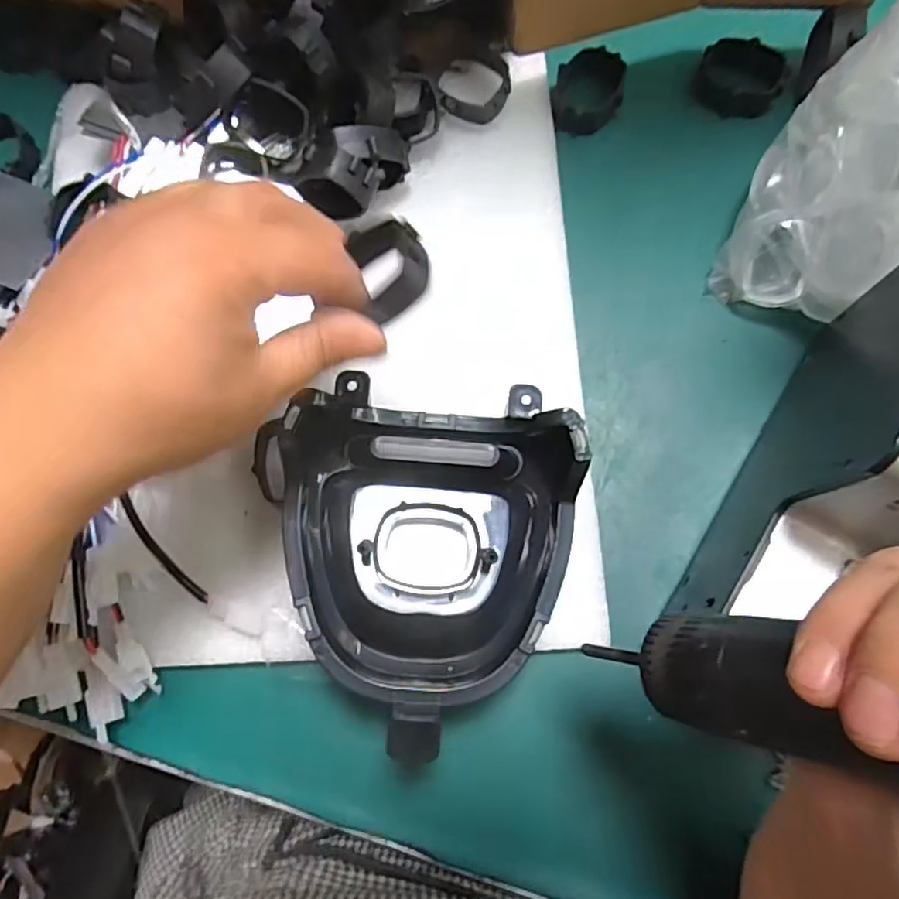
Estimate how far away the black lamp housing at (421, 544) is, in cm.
28.9
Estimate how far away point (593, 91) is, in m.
0.369
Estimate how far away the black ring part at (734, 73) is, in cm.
37.8
